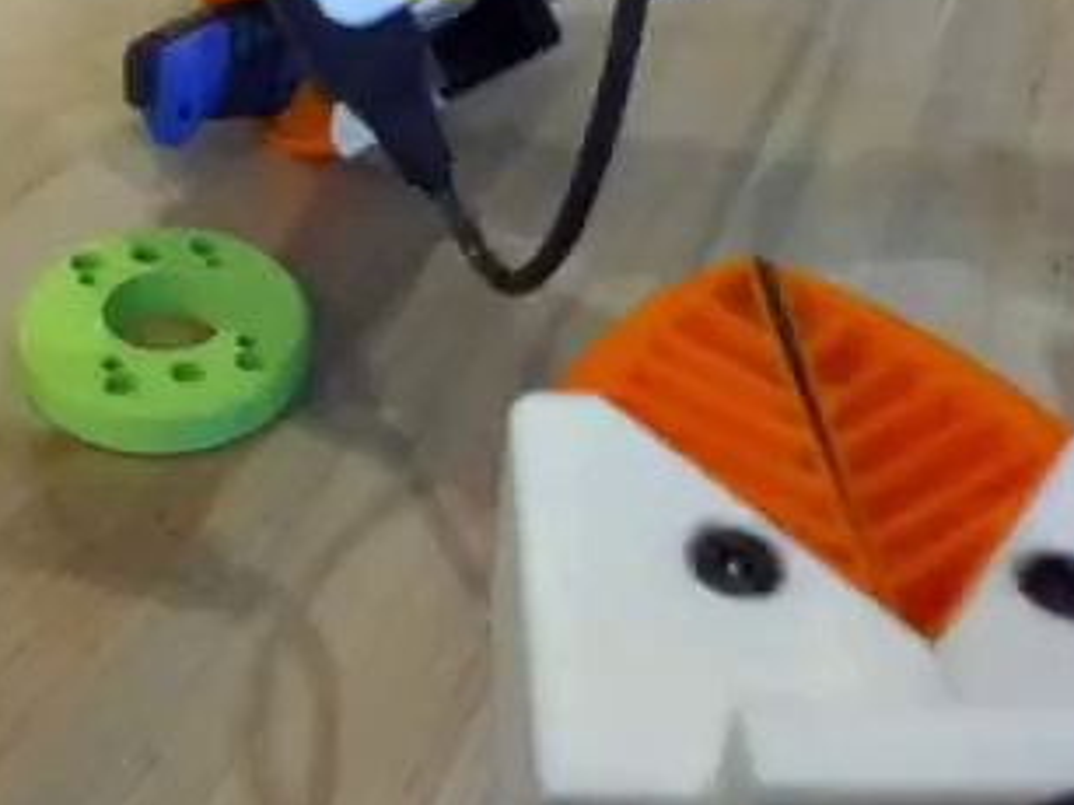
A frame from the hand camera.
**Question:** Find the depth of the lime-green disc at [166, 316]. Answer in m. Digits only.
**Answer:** 0.415

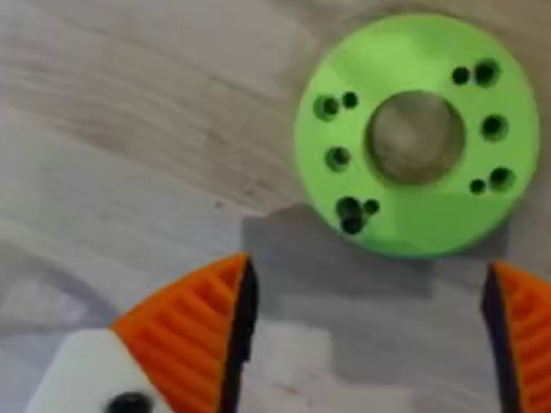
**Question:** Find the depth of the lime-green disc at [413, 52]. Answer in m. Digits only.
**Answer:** 0.214

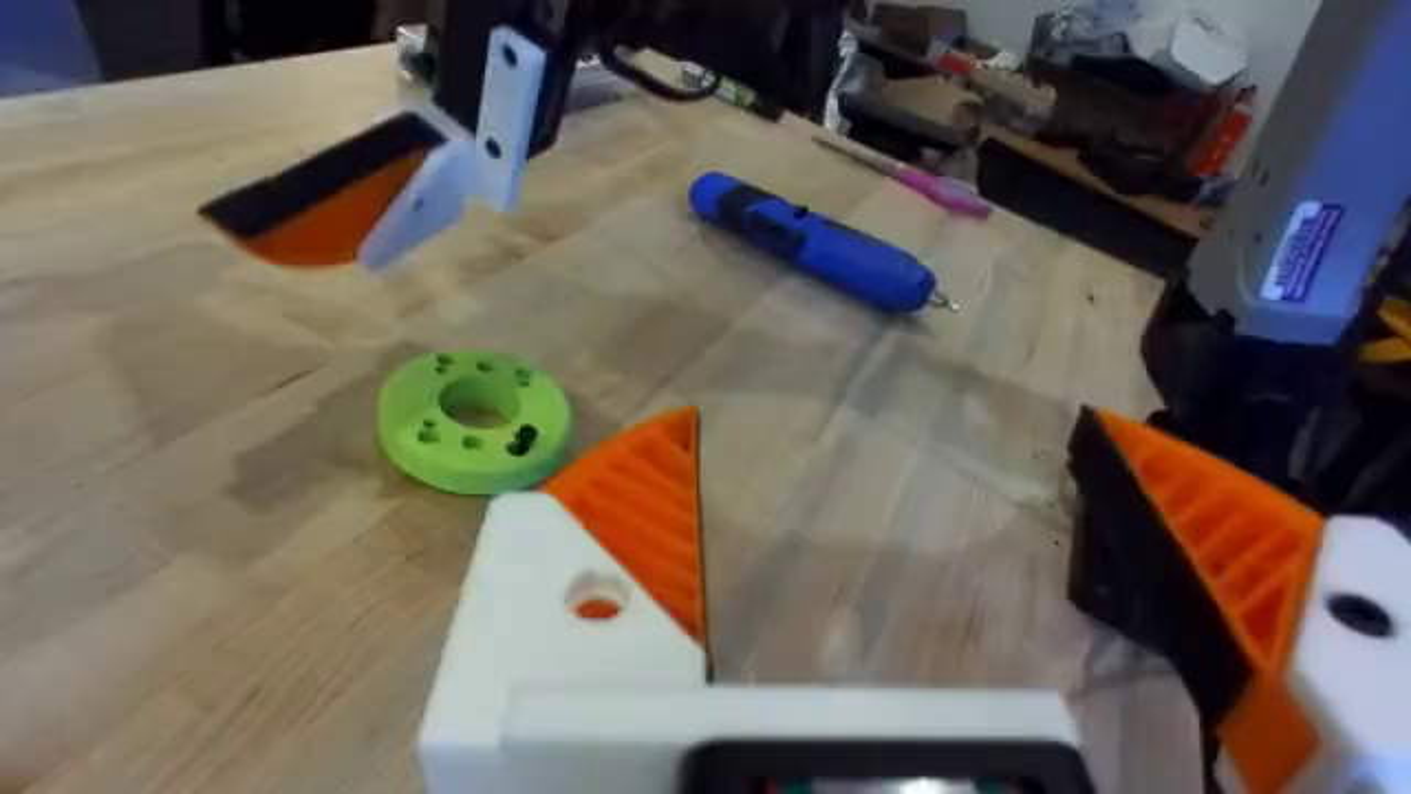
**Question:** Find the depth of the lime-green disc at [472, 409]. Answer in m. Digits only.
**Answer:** 0.401

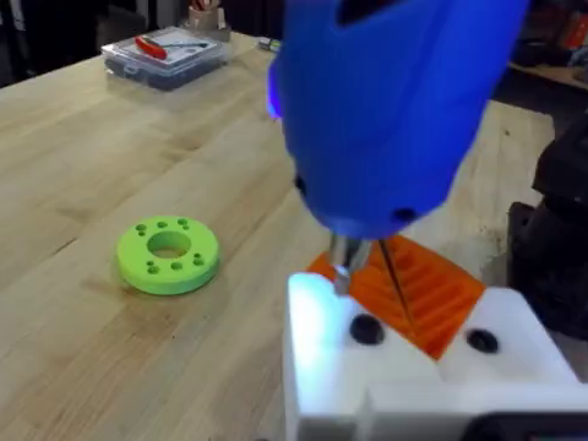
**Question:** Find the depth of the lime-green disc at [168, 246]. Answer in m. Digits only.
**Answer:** 0.414

